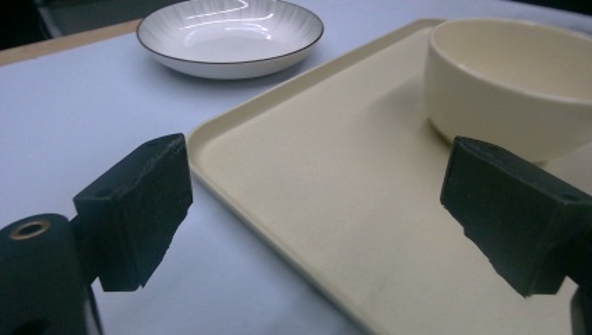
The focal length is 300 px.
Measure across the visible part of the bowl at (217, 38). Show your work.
Real size: about 17.0 cm
Edges: (138, 39), (317, 39)
Size in the image = 317 - 138 = 179 px
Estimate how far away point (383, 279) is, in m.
0.145
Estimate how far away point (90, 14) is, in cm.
136.1
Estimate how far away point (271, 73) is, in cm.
27.0
